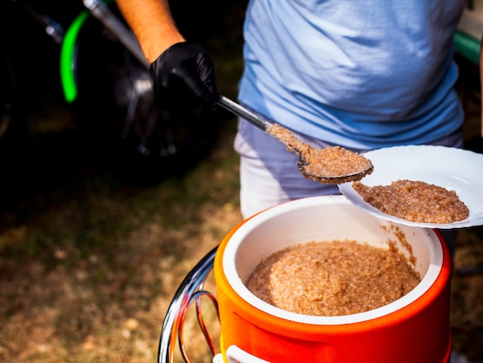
(1) The metal ladle seen at (x=293, y=145) is how far from the camera?
Solution: 46.2 in
(2) How far does the serving spoon seen at (x=307, y=152) lie from the point of view of this shot?
Solution: 46.5 in
(3) Please tell me the depth of the white paper plate seen at (x=447, y=177) as seen from the camera.
Solution: 45.5 in
